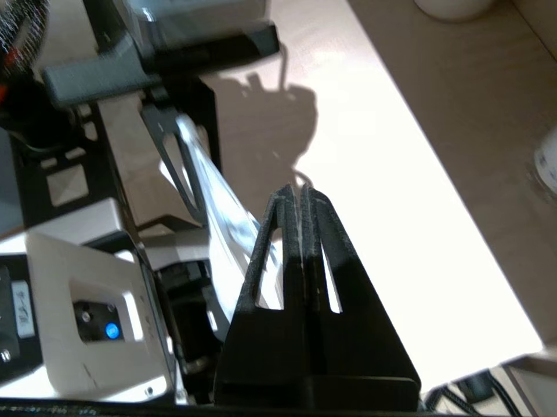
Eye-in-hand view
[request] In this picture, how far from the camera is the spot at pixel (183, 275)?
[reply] The spot at pixel (183, 275) sits about 90 centimeters away.
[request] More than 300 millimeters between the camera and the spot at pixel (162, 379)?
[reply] Yep
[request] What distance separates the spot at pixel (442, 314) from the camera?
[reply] About 32 centimeters.
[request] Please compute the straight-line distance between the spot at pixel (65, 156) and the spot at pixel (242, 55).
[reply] About 51 centimeters.
